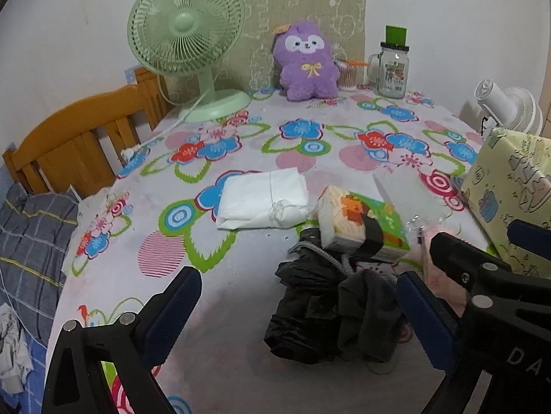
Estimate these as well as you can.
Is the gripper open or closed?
The gripper is open.
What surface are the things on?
They are on a table covered with a white, flower-patterned cloth.
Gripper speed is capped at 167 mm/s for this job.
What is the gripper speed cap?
167 mm/s
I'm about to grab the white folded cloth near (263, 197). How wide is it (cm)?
8.9
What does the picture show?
A black gripper reaches over a table with a floral cover, holding a folded white item, a small colourful pack, a dark bundle, a fan and a purple plush toy.
